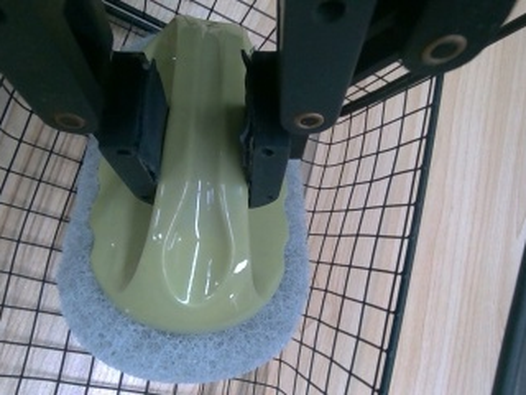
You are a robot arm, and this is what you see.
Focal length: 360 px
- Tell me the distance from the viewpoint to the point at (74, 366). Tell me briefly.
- The depth at the point at (74, 366) is 5.8 inches.
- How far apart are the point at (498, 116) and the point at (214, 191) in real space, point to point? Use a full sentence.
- Going straight from the point at (498, 116) to the point at (214, 191) covers 11.1 inches.
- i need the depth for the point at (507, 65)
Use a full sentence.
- Relative to the camera, the point at (507, 65) sits at a depth of 11.6 inches.
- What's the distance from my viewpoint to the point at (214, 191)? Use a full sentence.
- The camera is separated from the point at (214, 191) by 3.6 inches.
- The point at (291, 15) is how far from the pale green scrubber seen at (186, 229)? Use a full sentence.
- Taking depth into account, the pale green scrubber seen at (186, 229) and the point at (291, 15) are 2.2 inches apart.
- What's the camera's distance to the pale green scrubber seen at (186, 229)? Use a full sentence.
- The range from the camera to the pale green scrubber seen at (186, 229) is 3.5 inches.
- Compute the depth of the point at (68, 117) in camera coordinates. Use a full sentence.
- Looking through the camera, the point at (68, 117) is about 2.8 inches away.
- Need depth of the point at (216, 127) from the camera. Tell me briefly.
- The depth at the point at (216, 127) is 3.6 inches.
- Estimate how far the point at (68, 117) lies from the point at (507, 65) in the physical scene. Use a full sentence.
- The direct distance between the point at (507, 65) and the point at (68, 117) works out to 13.2 inches.
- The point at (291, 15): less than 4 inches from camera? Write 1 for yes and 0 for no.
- 1
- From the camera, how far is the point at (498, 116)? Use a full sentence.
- The point at (498, 116) lies at roughly 11.2 inches from the camera.
